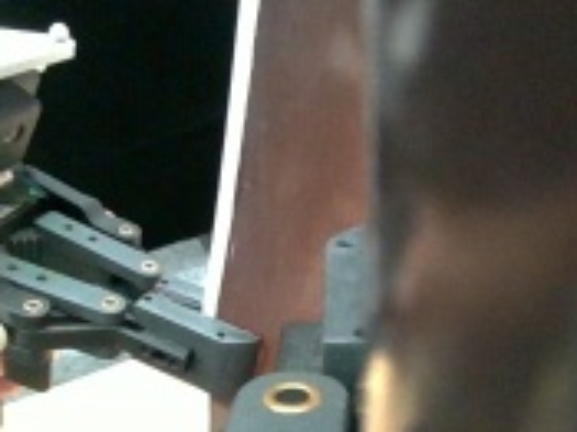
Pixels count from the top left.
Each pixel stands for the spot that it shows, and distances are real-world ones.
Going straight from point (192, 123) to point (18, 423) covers 1.00m.
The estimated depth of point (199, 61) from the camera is 1.33m.
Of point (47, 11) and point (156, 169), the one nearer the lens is point (47, 11).
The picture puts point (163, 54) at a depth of 1.29m.
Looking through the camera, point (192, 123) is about 1.39m away.
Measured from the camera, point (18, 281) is 0.22m away.
